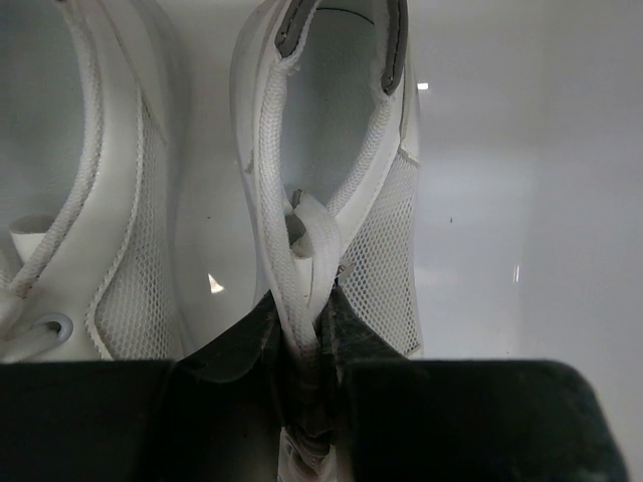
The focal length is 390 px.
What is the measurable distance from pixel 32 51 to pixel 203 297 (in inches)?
4.56

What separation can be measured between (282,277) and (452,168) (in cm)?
13.0

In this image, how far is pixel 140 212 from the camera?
0.114 m

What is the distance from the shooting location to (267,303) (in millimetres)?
116

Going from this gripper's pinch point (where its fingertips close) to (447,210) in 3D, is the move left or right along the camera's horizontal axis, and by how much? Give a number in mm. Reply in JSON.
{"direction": "right", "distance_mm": 69}

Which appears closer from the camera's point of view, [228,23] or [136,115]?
[136,115]

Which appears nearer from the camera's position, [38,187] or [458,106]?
[38,187]

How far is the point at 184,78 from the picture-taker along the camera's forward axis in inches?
6.49

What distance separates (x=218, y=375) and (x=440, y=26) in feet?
0.621

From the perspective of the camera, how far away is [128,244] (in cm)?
11.1

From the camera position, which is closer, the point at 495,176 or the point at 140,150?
the point at 140,150

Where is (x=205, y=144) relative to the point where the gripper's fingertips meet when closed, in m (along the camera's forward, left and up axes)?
(0.024, 0.047, 0.062)

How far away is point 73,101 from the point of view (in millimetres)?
150

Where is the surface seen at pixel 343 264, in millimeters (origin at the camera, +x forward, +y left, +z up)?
(123, -6, -6)

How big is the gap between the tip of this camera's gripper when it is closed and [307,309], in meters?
0.043

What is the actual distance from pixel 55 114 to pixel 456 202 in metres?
0.182

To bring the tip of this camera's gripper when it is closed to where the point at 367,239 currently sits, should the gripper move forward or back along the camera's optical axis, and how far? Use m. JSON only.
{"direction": "back", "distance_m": 0.023}

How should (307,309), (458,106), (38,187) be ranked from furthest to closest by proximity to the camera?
1. (458,106)
2. (38,187)
3. (307,309)

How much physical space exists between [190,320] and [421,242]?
121 millimetres

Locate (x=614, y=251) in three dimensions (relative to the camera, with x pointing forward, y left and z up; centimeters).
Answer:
(18.9, -14.1, -0.2)

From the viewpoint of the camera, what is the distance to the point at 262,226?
0.107 meters

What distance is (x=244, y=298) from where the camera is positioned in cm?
19.0

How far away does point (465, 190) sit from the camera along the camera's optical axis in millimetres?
202

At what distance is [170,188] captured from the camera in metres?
0.166

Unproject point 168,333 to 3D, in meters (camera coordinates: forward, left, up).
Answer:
(0.131, 0.052, -0.029)

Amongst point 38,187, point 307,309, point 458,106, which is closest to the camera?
point 307,309

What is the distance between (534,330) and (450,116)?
0.398 feet
